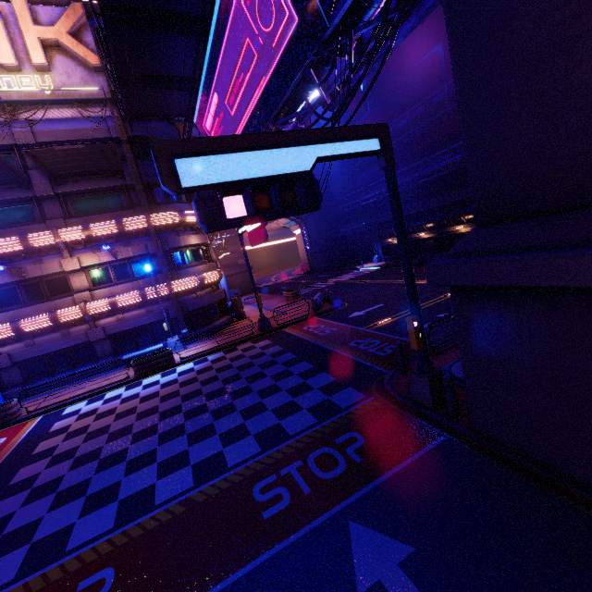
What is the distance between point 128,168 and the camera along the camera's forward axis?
19703 mm

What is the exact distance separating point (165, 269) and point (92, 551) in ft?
55.5

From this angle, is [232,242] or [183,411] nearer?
[183,411]

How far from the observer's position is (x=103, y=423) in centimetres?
1240

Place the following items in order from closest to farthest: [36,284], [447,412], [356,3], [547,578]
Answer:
[547,578], [447,412], [356,3], [36,284]

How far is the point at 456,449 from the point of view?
6.54 meters

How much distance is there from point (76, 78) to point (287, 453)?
77.2 ft

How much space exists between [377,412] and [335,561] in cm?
417

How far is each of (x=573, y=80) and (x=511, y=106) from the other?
0.77 meters

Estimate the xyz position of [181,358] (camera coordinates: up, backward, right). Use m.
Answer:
(-3.84, -18.22, -7.03)

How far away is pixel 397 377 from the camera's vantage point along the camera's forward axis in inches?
385

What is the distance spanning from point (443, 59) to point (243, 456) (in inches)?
2041

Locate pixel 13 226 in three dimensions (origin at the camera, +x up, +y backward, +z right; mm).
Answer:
(4243, -17984, -17169)

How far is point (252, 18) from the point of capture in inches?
416

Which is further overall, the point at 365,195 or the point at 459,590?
the point at 365,195

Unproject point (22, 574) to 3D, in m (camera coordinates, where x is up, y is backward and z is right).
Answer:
(-5.74, -6.09, -5.62)

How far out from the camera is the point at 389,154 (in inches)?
281

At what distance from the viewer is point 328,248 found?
5034cm

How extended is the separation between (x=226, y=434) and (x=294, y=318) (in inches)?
486

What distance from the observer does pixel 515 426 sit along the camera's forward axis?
18.6 feet

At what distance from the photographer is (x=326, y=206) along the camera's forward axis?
50562 millimetres

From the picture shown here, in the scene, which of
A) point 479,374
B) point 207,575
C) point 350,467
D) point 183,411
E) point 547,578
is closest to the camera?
point 547,578

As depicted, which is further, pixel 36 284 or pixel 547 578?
pixel 36 284
